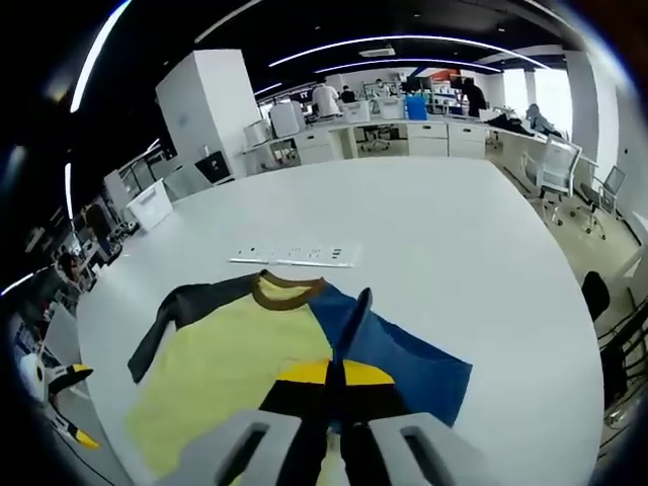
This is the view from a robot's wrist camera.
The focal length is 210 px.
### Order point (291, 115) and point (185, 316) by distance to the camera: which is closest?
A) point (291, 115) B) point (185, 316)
B)

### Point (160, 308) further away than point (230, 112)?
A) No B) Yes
A)

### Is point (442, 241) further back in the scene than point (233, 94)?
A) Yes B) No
B)

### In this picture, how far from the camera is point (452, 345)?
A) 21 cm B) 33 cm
A)

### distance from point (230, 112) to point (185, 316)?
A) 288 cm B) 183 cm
A)

